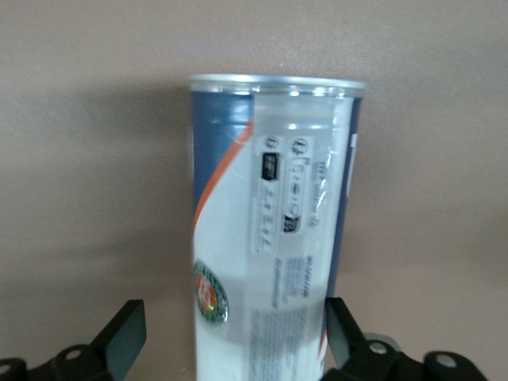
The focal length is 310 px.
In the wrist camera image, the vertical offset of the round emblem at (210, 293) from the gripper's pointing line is 16 mm up.
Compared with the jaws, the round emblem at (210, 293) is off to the left.
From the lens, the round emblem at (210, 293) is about 140 mm away.
